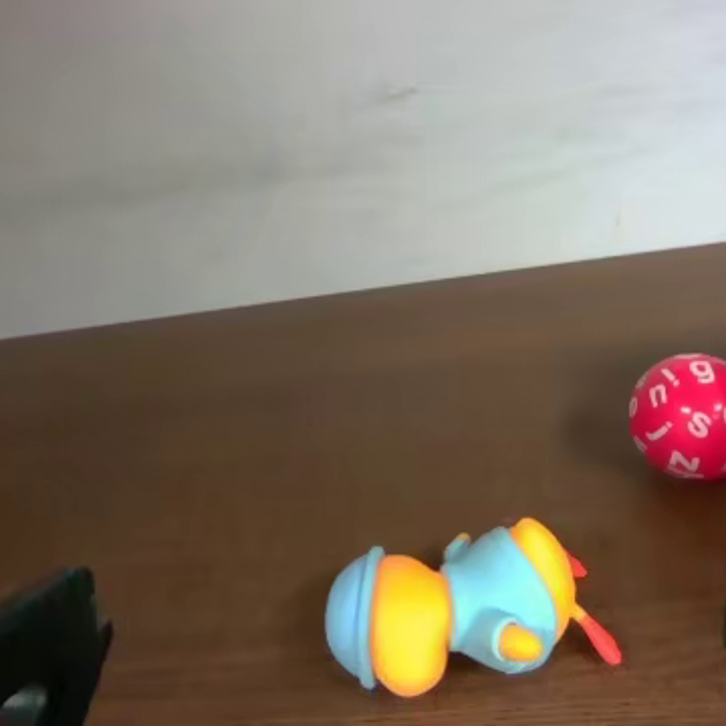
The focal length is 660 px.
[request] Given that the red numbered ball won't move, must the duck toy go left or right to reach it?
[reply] Right.
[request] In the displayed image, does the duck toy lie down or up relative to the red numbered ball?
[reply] Down.
